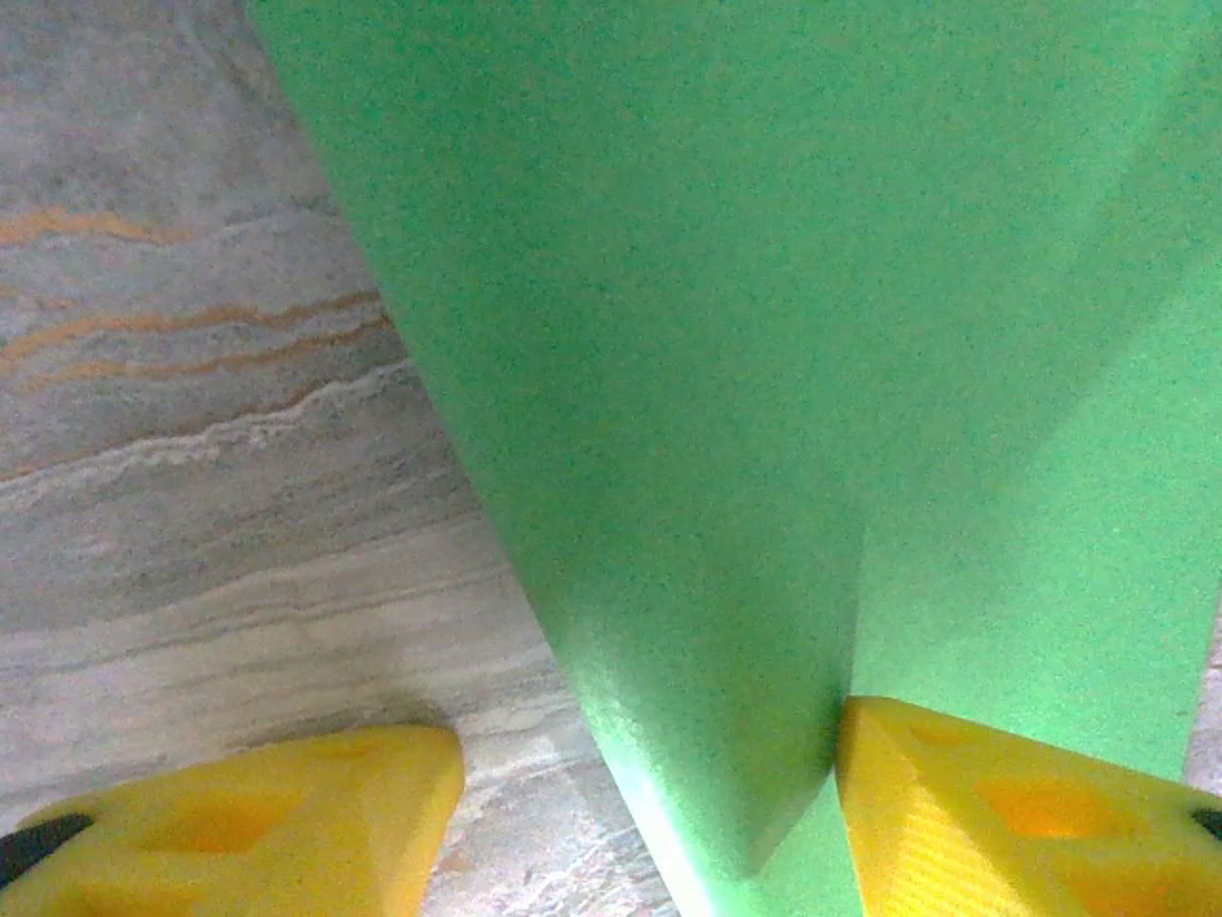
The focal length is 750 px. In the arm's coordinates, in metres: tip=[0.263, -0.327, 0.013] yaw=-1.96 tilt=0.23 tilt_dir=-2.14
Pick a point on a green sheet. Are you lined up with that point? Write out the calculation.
Green sheet: at (808, 314)
Where the gripper would land: (630, 741)
Gap right in the image ≈ 0.016 m
Gap up in the image ≈ 0.054 m
Image right, in the arm's axes = (cos(yaw), sin(yaw)) = (cos(-1.96), sin(-1.96)) = (-0.379, -0.925)
Image up, in the arm's axes = (-sin(yaw), cos(yaw)) = (0.925, -0.379)
Move = gap right × image right + gap up × image up = 0.016 × (-0.379, -0.925) + 0.054 × (0.925, -0.379) = (0.044, -0.035) m
Goal = tip + move = (0.263, -0.327) + (0.044, -0.035) = (0.307, -0.362) m
Distance to move = √(0.044² + (-0.035)²) = 0.056 m
Lined up (within 0.02 m)? 0.056 ≥ 0.02, so no
